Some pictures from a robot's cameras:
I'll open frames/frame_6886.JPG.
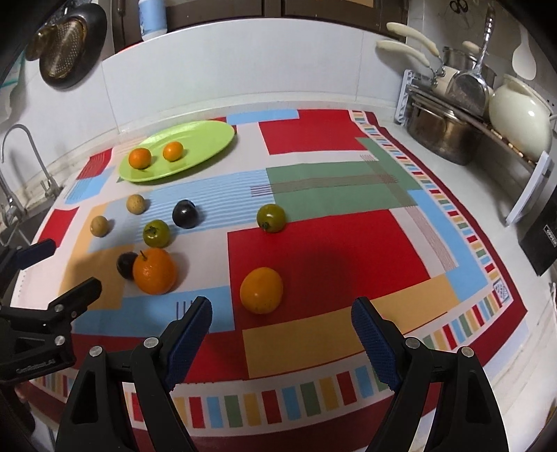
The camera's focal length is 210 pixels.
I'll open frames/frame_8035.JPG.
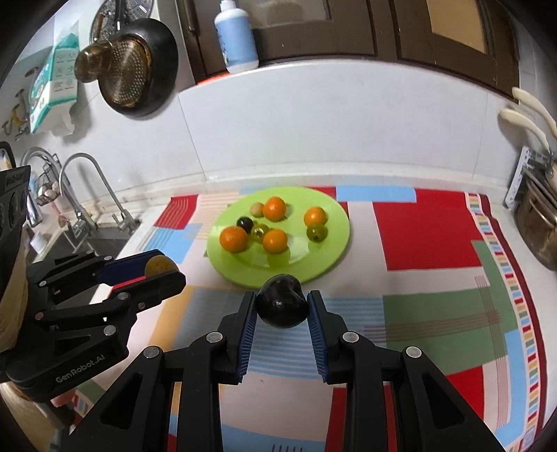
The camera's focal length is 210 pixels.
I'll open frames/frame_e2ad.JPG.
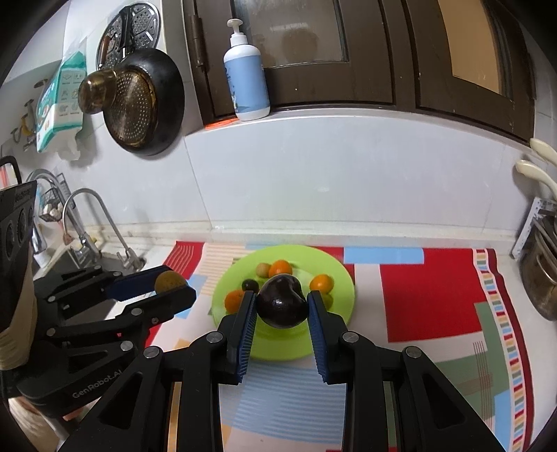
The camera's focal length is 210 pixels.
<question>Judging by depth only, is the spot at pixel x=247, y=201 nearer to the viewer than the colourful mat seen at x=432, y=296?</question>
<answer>No</answer>
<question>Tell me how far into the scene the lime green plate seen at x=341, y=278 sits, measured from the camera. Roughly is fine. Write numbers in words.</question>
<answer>Thirty-two centimetres</answer>
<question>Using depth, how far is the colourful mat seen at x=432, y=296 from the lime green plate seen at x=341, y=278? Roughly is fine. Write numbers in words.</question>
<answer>Sixteen centimetres</answer>
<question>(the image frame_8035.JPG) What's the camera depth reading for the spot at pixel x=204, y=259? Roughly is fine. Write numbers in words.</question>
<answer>Thirty-two centimetres</answer>
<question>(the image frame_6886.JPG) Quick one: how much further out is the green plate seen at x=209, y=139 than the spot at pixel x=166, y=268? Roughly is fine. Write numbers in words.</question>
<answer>Nineteen centimetres</answer>
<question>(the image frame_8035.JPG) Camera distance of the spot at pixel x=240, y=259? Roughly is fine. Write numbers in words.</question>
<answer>Thirty centimetres</answer>
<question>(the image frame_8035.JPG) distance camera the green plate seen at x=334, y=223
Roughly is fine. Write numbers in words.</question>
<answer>Thirty-one centimetres</answer>
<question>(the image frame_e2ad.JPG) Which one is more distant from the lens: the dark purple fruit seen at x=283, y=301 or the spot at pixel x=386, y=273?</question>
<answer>The spot at pixel x=386, y=273</answer>
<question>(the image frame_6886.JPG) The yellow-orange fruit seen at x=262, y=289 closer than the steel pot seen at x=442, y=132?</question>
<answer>Yes</answer>
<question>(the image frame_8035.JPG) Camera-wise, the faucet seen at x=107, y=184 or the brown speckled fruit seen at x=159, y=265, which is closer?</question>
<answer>The brown speckled fruit</answer>
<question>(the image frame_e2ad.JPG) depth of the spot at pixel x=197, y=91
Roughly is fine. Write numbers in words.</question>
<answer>Thirty-two centimetres</answer>
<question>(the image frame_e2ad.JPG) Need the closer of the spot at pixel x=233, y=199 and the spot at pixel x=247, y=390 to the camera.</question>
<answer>The spot at pixel x=247, y=390</answer>
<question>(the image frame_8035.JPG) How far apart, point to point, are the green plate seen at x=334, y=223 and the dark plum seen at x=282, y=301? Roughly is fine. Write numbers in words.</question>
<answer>Twenty-three centimetres</answer>
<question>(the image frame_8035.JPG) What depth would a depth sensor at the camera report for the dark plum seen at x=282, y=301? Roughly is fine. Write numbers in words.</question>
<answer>Ten centimetres</answer>
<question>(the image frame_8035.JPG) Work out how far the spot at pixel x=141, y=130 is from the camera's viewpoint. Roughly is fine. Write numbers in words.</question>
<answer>Thirty-six centimetres</answer>
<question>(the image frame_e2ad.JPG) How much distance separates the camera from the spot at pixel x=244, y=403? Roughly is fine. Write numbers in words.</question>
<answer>Twenty centimetres</answer>
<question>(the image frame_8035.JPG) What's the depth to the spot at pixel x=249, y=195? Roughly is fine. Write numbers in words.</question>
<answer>Thirty-nine centimetres</answer>
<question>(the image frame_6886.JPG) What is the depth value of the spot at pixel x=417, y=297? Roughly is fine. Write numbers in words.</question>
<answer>Sixteen centimetres</answer>
